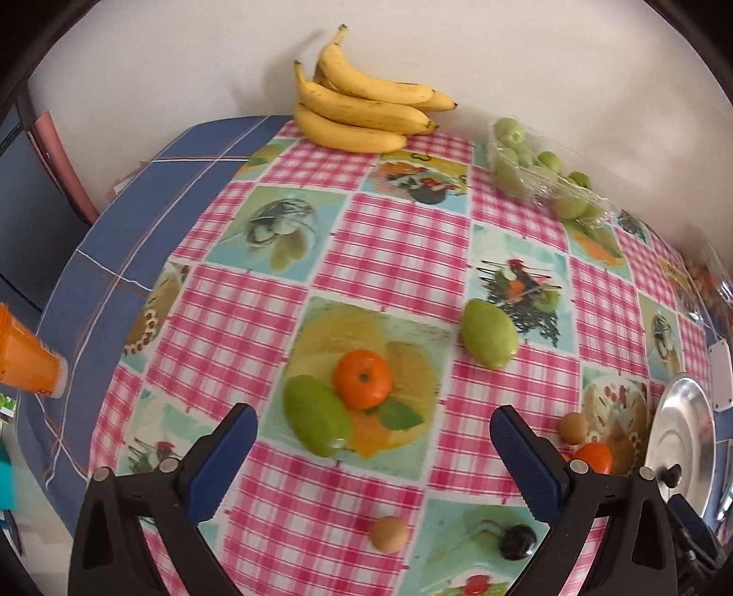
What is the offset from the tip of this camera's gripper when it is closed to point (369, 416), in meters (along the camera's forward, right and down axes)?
(0.054, -0.001, 0.029)

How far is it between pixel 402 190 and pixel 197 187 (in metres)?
0.272

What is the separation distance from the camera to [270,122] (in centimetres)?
37.1

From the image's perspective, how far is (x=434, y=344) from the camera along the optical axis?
0.682ft

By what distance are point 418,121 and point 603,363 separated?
1.080ft

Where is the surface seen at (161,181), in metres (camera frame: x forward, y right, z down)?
(0.309, -0.332, -0.223)

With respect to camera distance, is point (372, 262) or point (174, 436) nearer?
point (174, 436)

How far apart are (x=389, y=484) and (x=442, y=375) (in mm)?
86

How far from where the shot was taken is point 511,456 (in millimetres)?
87

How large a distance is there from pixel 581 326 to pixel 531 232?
0.377 feet

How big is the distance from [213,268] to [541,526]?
0.359m

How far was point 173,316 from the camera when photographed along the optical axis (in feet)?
0.694

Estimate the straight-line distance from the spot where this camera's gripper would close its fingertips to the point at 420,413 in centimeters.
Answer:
7.1

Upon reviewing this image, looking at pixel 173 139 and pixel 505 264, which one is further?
pixel 173 139

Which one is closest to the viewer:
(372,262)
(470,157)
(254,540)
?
(254,540)

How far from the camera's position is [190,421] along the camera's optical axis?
0.571 feet

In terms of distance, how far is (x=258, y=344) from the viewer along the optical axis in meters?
0.204

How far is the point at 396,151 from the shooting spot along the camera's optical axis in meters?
0.323

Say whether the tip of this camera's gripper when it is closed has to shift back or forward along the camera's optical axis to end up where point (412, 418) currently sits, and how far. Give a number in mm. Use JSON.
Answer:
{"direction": "forward", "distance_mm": 53}

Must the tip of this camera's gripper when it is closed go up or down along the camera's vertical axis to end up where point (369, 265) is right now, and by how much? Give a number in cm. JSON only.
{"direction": "up", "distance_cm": 8.3}

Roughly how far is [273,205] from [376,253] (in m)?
0.129

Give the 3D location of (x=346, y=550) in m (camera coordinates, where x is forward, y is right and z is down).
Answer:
(0.141, -0.017, 0.151)

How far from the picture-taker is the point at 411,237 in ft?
0.824

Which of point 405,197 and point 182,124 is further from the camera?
point 182,124

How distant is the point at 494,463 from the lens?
6.66 inches

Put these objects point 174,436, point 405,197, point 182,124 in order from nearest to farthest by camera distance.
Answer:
point 174,436, point 405,197, point 182,124

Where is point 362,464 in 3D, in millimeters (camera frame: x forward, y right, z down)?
(170, -6, 94)
